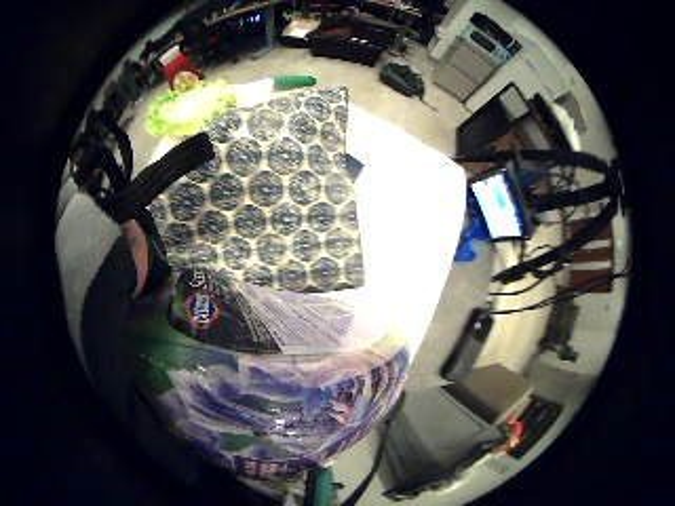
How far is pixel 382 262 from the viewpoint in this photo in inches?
8.38

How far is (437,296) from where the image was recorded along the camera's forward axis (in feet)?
0.728

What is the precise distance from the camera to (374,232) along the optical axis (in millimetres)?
215

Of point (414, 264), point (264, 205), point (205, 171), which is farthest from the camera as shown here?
point (414, 264)

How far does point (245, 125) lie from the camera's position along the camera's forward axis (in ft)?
0.383

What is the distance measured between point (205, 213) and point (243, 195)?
46 mm

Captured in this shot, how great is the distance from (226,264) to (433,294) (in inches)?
11.33

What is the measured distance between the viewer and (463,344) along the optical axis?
20.9cm

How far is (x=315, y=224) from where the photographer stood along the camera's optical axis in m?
0.189

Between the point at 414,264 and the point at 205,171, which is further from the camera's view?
the point at 414,264

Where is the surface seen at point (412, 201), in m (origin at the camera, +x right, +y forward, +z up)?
(0.104, 0.222, 0.064)

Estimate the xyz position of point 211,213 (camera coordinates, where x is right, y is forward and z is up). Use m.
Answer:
(-0.136, 0.134, 0.031)

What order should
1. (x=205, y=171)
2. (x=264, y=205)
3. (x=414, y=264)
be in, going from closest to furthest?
(x=205, y=171) < (x=264, y=205) < (x=414, y=264)

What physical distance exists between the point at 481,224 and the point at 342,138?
292mm

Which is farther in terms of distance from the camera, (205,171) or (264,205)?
(264,205)

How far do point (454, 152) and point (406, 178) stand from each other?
1.098 meters

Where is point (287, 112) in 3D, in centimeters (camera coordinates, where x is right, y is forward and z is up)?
(-5.9, 13.5, 14.2)

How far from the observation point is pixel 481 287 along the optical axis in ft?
0.789

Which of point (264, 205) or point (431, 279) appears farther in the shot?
point (431, 279)

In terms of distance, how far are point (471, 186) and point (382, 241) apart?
0.207m

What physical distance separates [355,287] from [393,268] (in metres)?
0.060

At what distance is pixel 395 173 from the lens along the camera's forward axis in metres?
0.221

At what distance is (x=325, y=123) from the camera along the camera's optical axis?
0.165 metres
